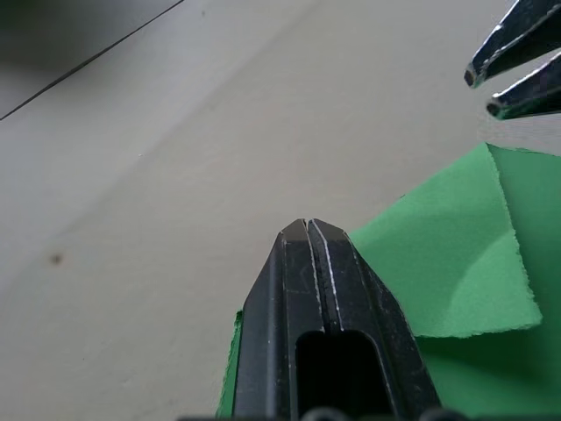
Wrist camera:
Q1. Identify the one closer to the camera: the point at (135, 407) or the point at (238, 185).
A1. The point at (135, 407).

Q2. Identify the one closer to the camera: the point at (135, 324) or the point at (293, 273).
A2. The point at (293, 273).

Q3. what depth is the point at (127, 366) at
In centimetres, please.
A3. 8.4cm.

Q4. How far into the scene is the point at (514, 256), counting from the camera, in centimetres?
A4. 9.0cm.

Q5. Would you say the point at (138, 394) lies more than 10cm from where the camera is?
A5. No.

